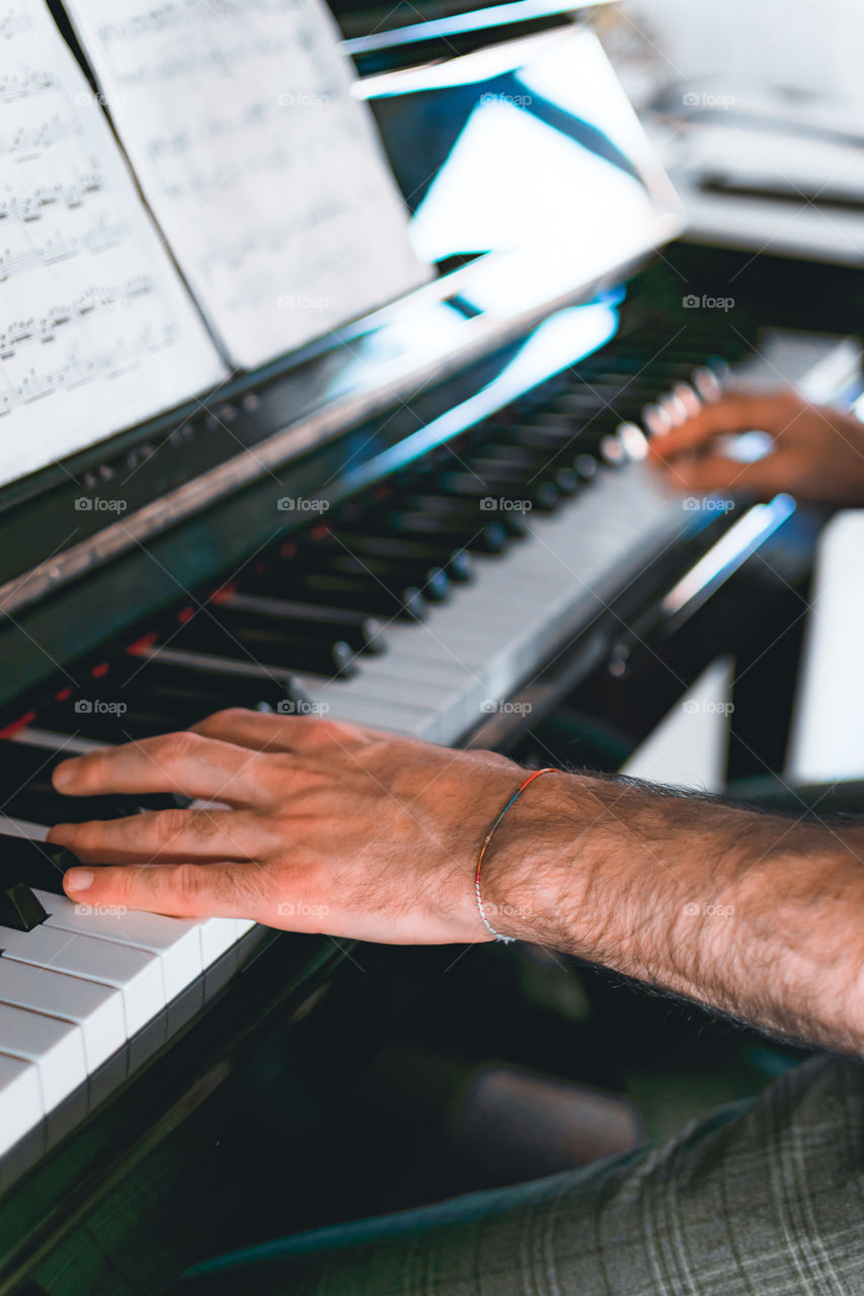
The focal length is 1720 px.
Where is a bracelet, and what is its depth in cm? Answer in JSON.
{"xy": [485, 846], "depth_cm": 61.3}
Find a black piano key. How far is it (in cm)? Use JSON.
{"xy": [371, 568], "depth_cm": 80.3}
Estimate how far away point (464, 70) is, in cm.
97.2
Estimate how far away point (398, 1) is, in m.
0.95
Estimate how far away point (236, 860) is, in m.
0.60
